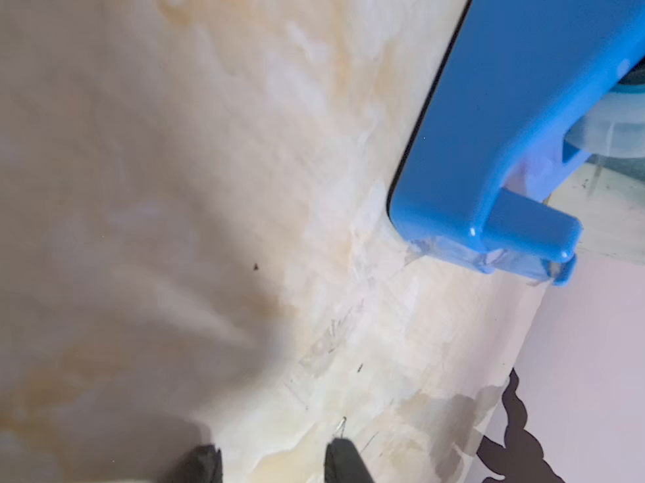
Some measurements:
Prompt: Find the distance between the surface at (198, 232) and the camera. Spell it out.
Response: seventy-one millimetres

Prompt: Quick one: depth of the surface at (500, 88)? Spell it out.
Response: one hundred twenty millimetres

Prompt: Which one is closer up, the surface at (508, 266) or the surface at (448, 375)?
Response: the surface at (508, 266)

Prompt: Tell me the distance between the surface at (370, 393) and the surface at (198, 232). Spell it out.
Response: one hundred twenty-five millimetres

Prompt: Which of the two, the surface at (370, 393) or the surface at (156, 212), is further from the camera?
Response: the surface at (370, 393)

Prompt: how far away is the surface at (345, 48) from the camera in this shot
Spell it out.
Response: eighty-six millimetres

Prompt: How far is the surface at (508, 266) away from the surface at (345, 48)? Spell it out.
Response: eighty millimetres

